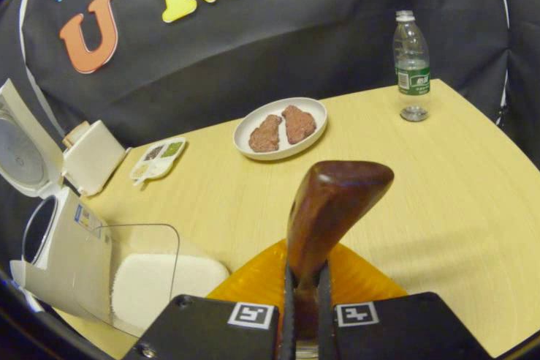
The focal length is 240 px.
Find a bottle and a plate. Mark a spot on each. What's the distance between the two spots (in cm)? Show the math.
Bottle: at (409, 47), depth ≈ 31.4 cm
Plate: at (305, 104), depth ≈ 52.2 cm
Difference in the image plane ≈ 17.7 cm
Depth difference = 52.2 - 31.4 = 20.8 cm
Total distance = sqrt(difference in the image plane^2 + depth difference^2) = sqrt(17.7^2 + 20.8^2) = 27.3 cm
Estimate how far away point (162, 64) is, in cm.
58.4
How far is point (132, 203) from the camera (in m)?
0.428
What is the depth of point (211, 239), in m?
0.305
